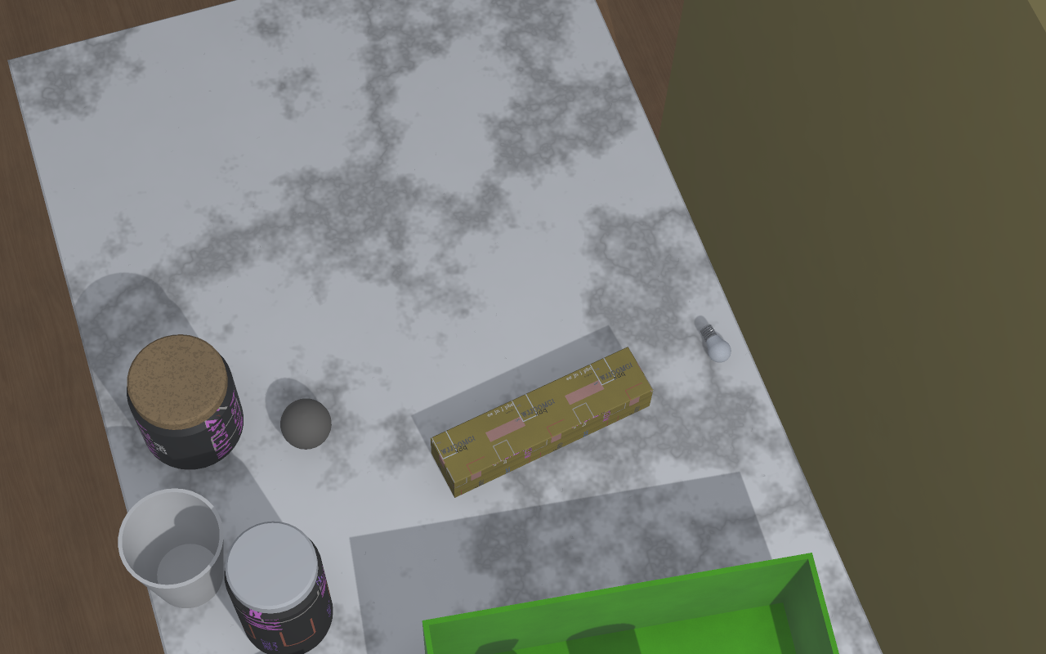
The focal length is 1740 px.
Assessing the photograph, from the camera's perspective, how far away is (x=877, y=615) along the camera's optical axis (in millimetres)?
1938

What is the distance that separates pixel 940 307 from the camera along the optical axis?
1.52 metres

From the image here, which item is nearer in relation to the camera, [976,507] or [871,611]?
[976,507]

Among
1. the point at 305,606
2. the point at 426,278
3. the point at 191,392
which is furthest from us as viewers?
the point at 426,278

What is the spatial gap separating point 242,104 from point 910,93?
1.997ft

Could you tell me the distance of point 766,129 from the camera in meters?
1.82

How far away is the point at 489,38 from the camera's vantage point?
65.38 inches

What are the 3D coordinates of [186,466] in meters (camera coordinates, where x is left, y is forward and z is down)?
(0.280, 1.453, 0.116)

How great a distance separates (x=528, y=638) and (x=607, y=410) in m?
0.20

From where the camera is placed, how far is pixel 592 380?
1.47 m

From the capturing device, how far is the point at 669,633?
1415 millimetres

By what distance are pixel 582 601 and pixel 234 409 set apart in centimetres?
33.4

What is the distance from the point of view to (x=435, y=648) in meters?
1.36

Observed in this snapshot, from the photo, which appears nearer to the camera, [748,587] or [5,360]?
[748,587]

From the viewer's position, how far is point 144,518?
1.37 metres

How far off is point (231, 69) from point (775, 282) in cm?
66.1

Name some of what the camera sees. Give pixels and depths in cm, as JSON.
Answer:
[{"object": "box", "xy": [541, 422], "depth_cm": 145.4}, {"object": "jar", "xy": [279, 589], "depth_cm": 128.5}]

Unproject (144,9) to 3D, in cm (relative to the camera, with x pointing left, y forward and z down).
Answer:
(52.6, 242.2, -44.1)
